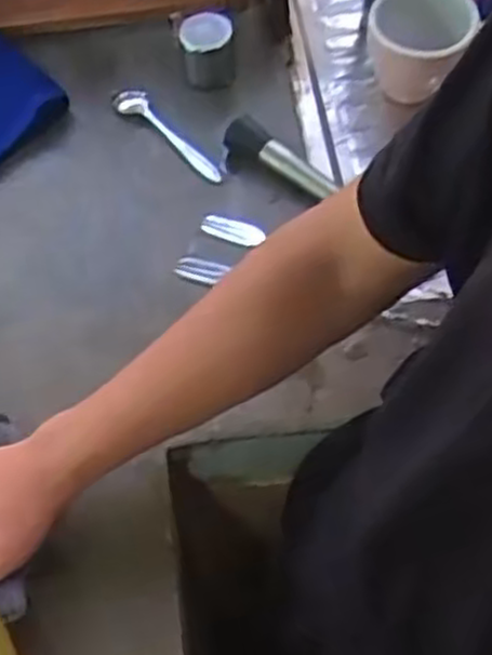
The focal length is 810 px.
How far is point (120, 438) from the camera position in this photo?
495mm

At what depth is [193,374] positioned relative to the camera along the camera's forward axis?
491 mm

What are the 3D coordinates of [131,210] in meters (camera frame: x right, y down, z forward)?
(-0.099, -0.101, 0.687)

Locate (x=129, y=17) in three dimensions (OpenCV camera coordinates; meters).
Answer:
(-0.114, -0.302, 0.766)

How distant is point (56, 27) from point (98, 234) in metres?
0.24

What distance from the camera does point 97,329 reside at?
0.63 m

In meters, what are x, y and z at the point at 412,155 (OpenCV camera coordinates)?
(0.079, -0.083, 0.398)

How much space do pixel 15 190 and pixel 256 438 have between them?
0.31 metres

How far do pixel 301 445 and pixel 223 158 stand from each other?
9.94 inches

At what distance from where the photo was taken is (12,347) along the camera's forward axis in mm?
614

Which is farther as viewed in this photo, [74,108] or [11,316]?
[74,108]

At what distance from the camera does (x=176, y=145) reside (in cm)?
70.8

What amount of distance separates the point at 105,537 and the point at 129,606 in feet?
0.16

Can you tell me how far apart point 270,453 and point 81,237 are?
0.24m

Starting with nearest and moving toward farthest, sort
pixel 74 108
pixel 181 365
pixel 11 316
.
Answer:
pixel 181 365
pixel 11 316
pixel 74 108

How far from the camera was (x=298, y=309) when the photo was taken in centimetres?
48.9

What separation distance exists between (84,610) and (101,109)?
1.425 feet

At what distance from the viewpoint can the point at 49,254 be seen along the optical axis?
66.5cm

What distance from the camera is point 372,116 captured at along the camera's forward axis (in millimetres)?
738

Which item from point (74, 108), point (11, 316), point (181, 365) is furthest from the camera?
point (74, 108)

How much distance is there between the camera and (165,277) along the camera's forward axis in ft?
2.12

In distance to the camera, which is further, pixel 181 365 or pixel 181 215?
pixel 181 215
